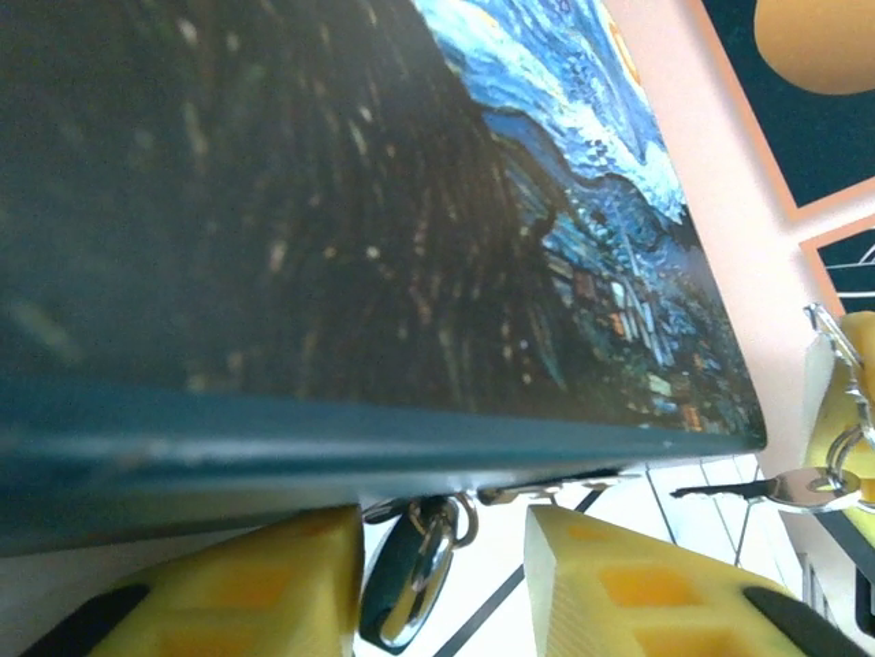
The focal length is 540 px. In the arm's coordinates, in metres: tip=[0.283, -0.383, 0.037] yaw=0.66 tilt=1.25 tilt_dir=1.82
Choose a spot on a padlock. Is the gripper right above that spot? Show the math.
Padlock: pixel (413, 575)
Where the gripper would land: (441, 529)
Gap right in the picture ~ -0.002 m
Gap up in the picture ~ -0.007 m
Picture right, in the arm's axes = (cos(yaw), sin(yaw)) = (cos(0.66), sin(0.66)) = (0.790, 0.613)
Picture up, in the arm's axes = (-sin(yaw), cos(yaw)) = (-0.613, 0.790)
Move = gap right * picture right + gap up * picture up = -0.002 * (0.790, 0.613) + (-0.007) * (-0.613, 0.790) = (0.003, -0.007) m
New position = tip + move = (0.283, -0.383) + (0.003, -0.007) = (0.286, -0.390) m
Distance to move = sqrt(0.003**2 + (-0.007)**2) = 0.008 m
Lined up (within 0.02 m)? 0.008 < 0.02, so yes
